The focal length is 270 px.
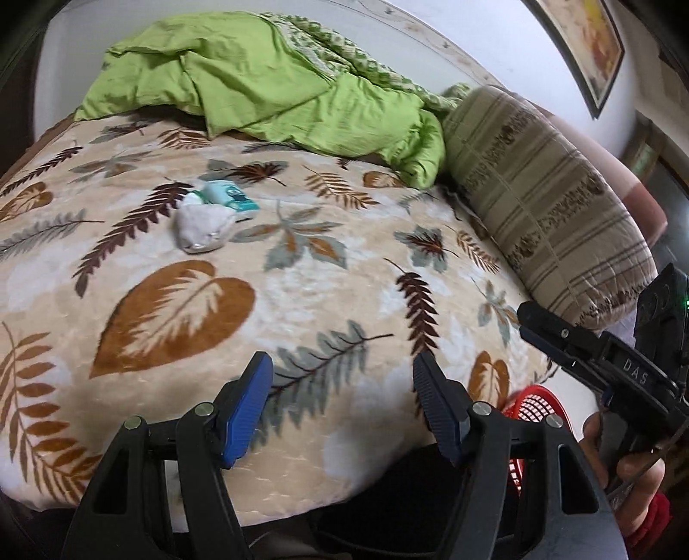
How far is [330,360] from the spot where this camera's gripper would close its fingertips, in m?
0.11

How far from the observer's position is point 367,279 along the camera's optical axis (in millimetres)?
341

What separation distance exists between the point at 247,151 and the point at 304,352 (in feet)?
1.45

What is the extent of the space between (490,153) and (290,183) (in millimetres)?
559

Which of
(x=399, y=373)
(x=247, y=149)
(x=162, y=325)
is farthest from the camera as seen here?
(x=247, y=149)

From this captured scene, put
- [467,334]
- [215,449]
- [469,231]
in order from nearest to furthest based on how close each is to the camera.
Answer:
[215,449] → [467,334] → [469,231]

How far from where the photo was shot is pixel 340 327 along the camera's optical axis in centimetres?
27.1

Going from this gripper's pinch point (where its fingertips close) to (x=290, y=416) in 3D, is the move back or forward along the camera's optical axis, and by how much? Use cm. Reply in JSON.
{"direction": "forward", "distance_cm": 5.9}

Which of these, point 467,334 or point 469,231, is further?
point 469,231

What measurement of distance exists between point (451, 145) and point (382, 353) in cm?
72.1

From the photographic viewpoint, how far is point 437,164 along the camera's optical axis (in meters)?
0.67

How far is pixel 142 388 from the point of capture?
147 mm

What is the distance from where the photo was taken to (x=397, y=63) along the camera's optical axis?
2.433 feet

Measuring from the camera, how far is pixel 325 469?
177mm

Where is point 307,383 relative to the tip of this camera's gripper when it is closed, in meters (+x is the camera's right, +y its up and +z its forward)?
(-0.030, -0.047, 0.084)

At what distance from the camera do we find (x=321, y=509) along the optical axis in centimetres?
16.6

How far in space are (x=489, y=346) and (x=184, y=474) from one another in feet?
1.30

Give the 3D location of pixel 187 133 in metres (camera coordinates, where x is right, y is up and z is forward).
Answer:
(-0.330, 0.325, 0.419)

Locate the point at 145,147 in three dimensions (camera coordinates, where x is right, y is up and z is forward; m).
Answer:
(-0.377, 0.266, 0.344)

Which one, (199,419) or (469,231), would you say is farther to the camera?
(469,231)

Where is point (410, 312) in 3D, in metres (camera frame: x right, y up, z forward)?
(0.084, -0.032, 0.327)

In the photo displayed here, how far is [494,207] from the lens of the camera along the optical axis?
0.63 meters

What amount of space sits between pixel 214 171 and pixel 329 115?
37.0 cm

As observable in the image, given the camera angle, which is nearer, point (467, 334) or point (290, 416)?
point (290, 416)

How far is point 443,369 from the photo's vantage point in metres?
0.28

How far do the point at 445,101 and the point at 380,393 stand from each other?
92.9cm

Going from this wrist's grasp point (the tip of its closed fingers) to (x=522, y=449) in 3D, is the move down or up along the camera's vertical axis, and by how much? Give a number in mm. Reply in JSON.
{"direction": "down", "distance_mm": 18}
